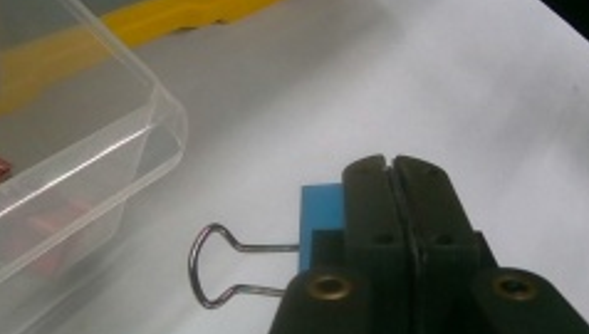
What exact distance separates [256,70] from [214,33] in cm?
3.1

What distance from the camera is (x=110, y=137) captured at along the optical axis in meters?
0.12

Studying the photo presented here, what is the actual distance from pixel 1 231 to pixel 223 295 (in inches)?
4.80

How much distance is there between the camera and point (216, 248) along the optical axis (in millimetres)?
230

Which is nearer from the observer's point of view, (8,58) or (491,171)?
(8,58)

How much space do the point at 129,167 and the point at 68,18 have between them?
0.04 m

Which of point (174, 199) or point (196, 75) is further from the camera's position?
point (196, 75)

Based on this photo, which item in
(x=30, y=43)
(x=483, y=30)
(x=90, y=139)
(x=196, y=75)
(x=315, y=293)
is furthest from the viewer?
(x=483, y=30)

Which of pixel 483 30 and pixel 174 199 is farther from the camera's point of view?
pixel 483 30

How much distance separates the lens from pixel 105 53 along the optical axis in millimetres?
139

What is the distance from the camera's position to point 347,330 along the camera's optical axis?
0.06 meters

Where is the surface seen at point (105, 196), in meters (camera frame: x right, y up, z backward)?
(-0.043, -0.007, -0.126)

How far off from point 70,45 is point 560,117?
0.34 meters

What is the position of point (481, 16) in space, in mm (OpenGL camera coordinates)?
(149, 120, -415)

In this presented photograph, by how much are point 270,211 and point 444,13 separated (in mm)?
236

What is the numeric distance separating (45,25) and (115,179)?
2.16 inches

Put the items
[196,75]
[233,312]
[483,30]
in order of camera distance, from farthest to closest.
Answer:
[483,30]
[196,75]
[233,312]

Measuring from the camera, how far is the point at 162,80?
268mm

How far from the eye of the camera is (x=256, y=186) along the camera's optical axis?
9.99 inches

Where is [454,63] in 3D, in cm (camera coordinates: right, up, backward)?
(11.2, 7.3, -36.7)

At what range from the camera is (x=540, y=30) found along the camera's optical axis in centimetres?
43.8

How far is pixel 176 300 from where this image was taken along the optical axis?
21.2cm

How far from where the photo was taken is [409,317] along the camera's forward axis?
0.263 ft
